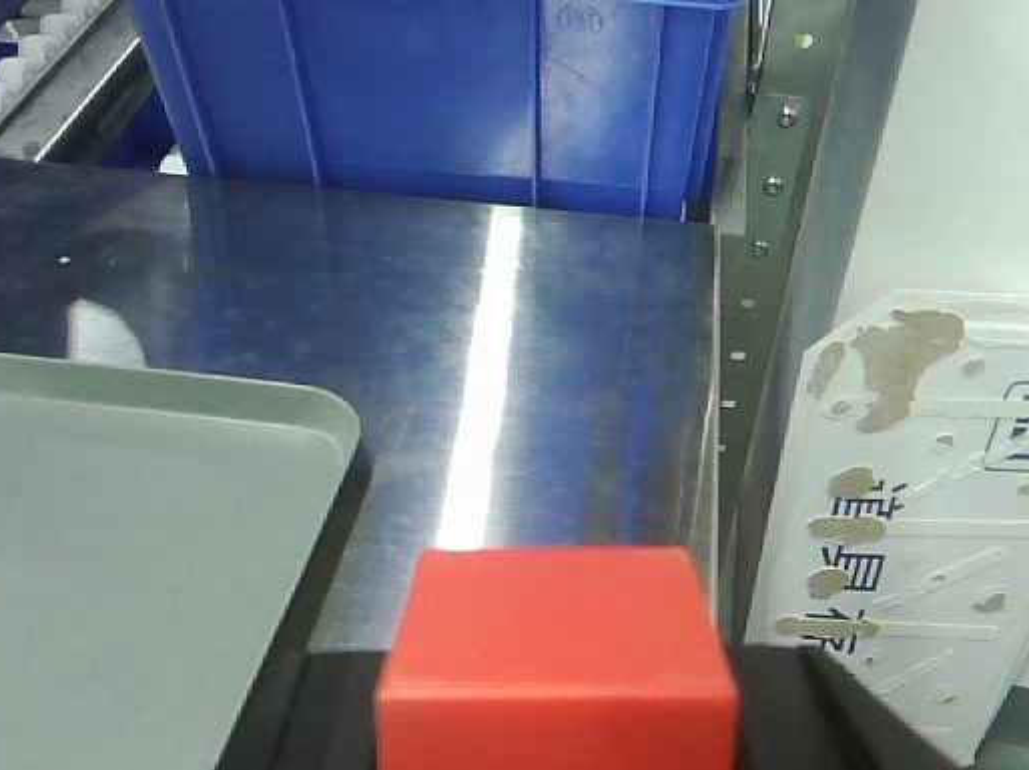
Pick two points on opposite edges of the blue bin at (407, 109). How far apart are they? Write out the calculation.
True size ≈ 31.5 cm
Endpoints: (169, 109), (715, 109)
Apparent size = 715 - 169 = 546 px
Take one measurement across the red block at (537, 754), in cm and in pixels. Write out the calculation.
True size ≈ 3.1 cm
Endpoints: (380, 754), (733, 754)
Apparent size = 733 - 380 = 353 px
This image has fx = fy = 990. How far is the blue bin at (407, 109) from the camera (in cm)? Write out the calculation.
Distance from the camera = focal length · true size / apparent size = 990 · 31.5 / 546 = 57.1 cm
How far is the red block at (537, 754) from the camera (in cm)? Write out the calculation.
Distance from the camera = focal length · true size / apparent size = 990 · 3.1 / 353 = 8.7 cm
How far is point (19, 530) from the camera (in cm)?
37.0
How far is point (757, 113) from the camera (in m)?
0.657
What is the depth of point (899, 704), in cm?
110.8
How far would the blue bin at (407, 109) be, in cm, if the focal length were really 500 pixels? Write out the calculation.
Distance from the camera = focal length · true size / apparent size = 500 · 31.5 / 546 = 28.8 cm
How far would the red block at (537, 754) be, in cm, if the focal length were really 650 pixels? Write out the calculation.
Distance from the camera = focal length · true size / apparent size = 650 · 3.1 / 353 = 5.7 cm
